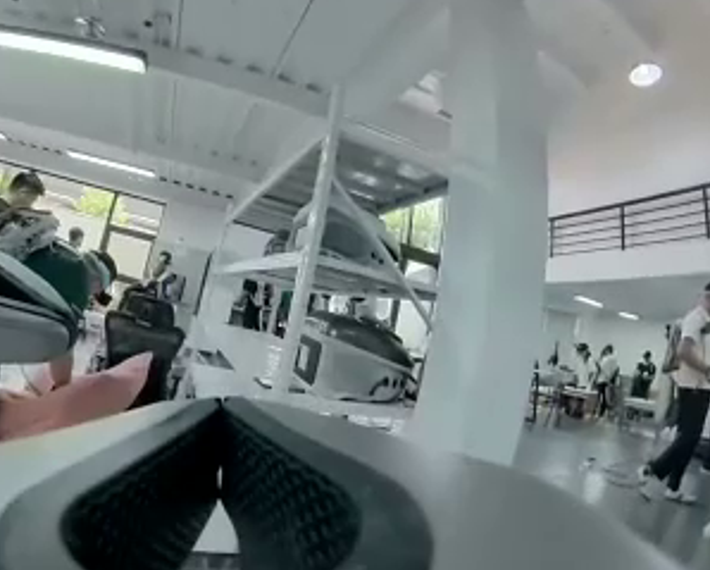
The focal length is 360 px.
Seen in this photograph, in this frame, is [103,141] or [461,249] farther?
[103,141]

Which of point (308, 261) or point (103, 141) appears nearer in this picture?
point (308, 261)

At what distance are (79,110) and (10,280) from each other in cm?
451.5

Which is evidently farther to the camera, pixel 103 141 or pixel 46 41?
pixel 103 141

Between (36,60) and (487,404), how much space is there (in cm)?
409.1

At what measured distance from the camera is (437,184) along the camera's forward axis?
1.56m

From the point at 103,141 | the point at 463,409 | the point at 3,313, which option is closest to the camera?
the point at 3,313

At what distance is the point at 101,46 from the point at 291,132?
2.13 metres

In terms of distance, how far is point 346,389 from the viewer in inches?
48.31

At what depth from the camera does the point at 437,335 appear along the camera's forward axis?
1232 millimetres

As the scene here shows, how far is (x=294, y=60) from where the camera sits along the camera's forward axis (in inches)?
90.44

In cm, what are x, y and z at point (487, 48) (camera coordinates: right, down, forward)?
(52.9, -81.4, 118.7)

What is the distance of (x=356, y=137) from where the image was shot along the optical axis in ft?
3.98

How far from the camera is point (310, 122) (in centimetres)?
306.4

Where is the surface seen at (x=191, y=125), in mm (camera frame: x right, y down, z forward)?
(-1710, -1750, 3403)

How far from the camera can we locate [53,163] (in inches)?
153.23

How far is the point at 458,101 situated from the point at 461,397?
102.2 centimetres

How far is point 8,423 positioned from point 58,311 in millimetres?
1688

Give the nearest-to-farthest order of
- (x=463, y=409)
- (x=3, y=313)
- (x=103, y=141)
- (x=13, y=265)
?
(x=3, y=313) < (x=13, y=265) < (x=463, y=409) < (x=103, y=141)

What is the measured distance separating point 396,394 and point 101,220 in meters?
5.08

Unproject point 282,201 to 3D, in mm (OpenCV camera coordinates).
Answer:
(-419, -497, 2100)

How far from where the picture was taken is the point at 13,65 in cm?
202.3

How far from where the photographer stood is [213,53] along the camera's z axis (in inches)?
86.29
